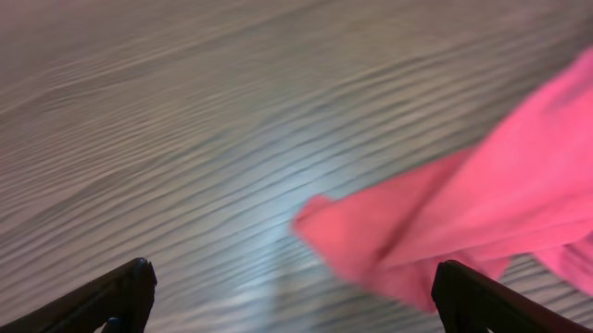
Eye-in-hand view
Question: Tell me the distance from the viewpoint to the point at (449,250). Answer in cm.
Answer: About 19.9cm

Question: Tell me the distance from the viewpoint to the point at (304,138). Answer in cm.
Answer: About 23.3cm

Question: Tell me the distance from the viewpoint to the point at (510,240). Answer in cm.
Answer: About 19.8cm

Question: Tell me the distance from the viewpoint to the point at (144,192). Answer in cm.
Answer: About 23.9cm

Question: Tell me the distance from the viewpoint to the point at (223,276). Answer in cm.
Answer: About 21.6cm

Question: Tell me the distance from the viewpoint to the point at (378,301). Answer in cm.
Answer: About 20.0cm

